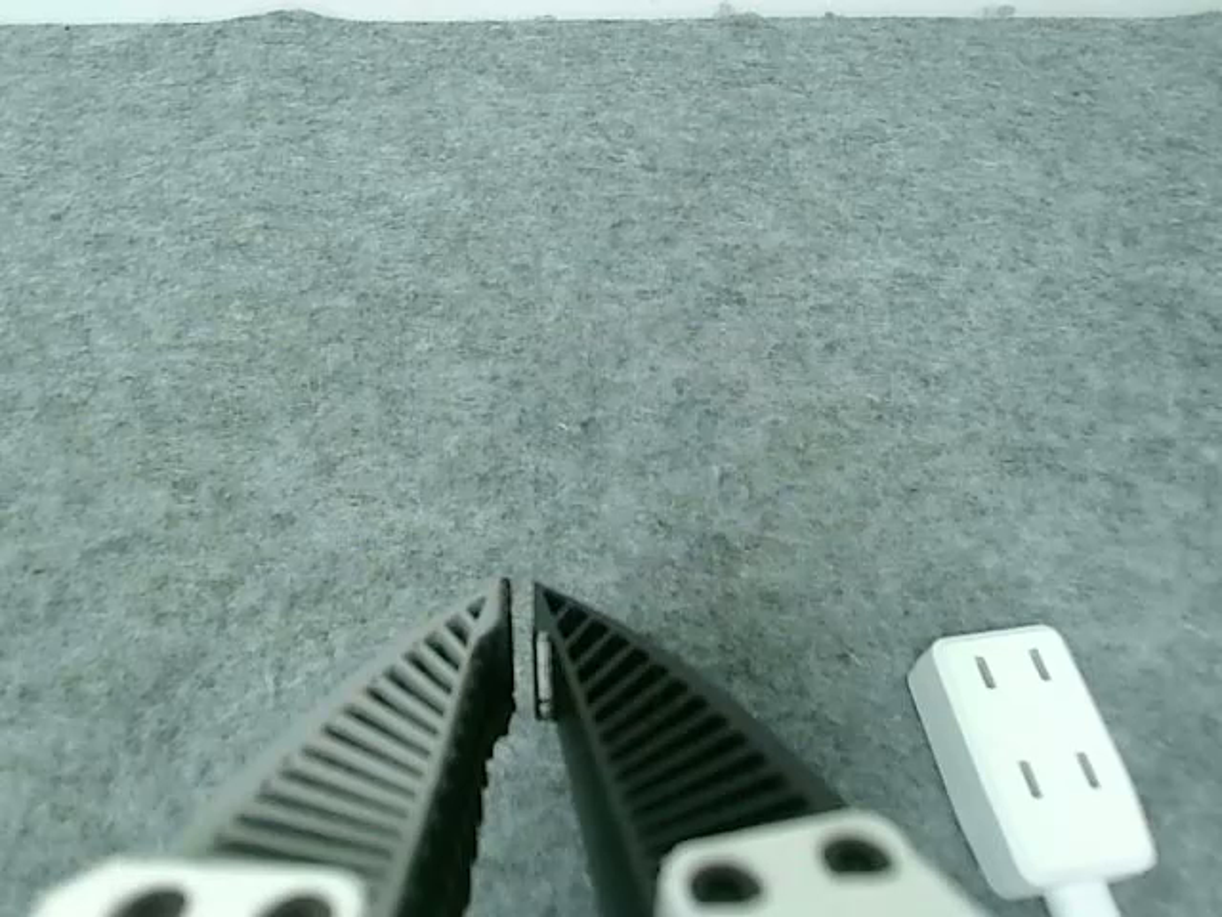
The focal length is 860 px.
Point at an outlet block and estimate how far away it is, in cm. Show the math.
Location: (1032, 751)
Edges: (955, 811), (1111, 739)
Span in the image = √((1111 − 955)² + (811 − 739)²) = 172 px
Actual span ≈ 3.3 cm
Depth = focal length × actual span / span in the image = 860 × 3.3 / 172 = 16.5 cm
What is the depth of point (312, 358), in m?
0.231
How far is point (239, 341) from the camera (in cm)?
23.2
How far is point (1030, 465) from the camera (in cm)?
22.2
